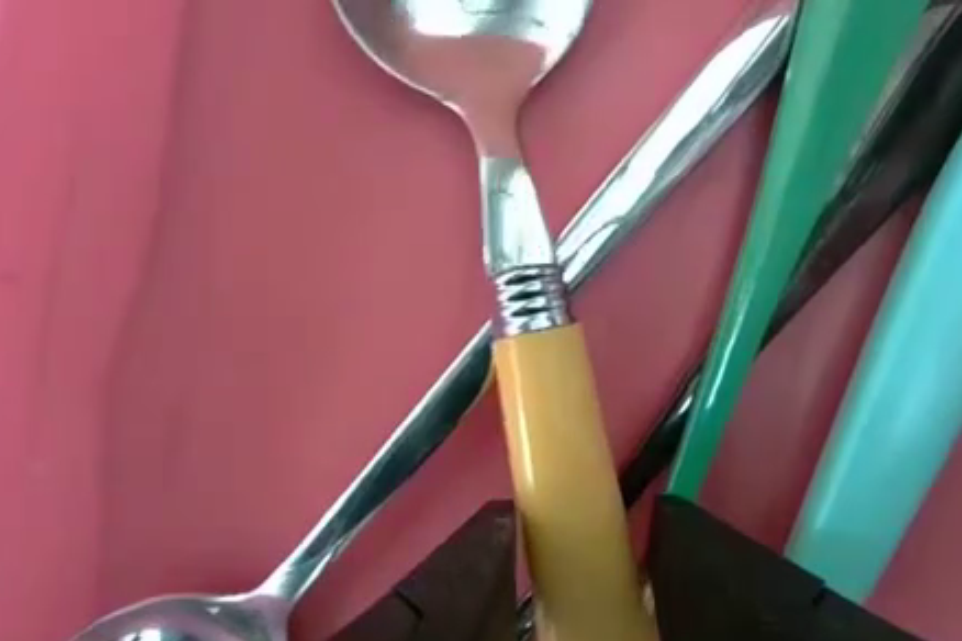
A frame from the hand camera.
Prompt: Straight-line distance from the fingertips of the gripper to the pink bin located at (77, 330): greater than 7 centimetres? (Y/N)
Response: Y.

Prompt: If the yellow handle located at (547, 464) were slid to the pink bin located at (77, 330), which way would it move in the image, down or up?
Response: Up.

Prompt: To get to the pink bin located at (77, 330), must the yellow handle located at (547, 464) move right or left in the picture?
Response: Left.

